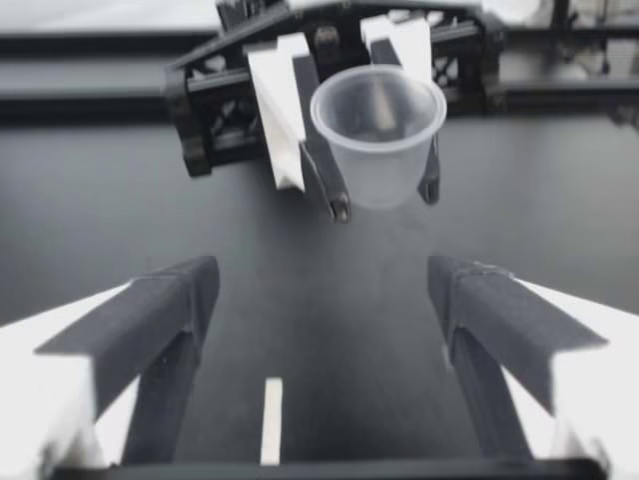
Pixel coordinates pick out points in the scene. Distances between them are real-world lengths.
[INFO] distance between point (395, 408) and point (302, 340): 7 centimeters
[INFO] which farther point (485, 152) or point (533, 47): Point (533, 47)
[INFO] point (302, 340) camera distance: 36 centimeters
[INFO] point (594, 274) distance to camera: 40 centimeters
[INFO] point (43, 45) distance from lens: 66 centimeters
